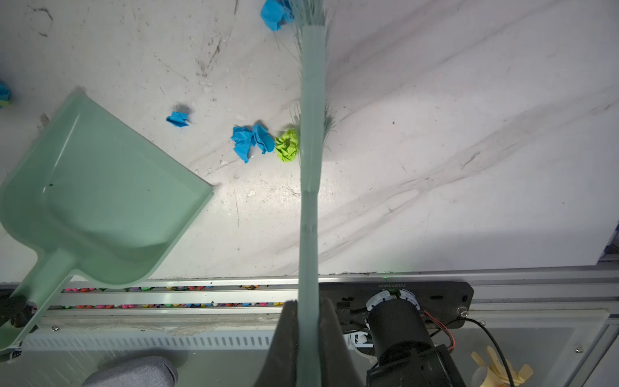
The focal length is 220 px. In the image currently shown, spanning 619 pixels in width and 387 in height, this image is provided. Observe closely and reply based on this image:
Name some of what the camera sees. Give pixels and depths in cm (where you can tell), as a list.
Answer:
- dustpan (100,187): 23.4 cm
- brush (311,100)

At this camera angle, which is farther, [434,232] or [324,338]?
[434,232]

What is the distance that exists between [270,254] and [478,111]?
0.254 m

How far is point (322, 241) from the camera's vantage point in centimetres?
25.4

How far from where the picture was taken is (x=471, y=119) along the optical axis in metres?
0.201

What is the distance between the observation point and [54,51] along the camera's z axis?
0.189 metres

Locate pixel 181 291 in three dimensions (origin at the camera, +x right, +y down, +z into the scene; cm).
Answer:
(-16.8, 13.2, 29.6)

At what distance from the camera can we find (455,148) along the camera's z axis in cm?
21.2

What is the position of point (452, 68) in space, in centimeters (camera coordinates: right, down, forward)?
(12.6, -9.5, 18.6)

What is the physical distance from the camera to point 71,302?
30.8 cm

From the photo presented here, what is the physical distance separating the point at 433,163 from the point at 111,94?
31.2 centimetres

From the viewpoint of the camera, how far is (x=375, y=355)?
0.208 meters

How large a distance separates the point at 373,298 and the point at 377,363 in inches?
3.12

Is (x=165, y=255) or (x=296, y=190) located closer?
(x=296, y=190)

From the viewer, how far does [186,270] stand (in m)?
0.275

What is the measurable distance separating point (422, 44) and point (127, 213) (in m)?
0.335

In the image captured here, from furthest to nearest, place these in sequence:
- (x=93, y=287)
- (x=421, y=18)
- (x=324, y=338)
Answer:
(x=93, y=287), (x=421, y=18), (x=324, y=338)

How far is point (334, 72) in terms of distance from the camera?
0.622ft
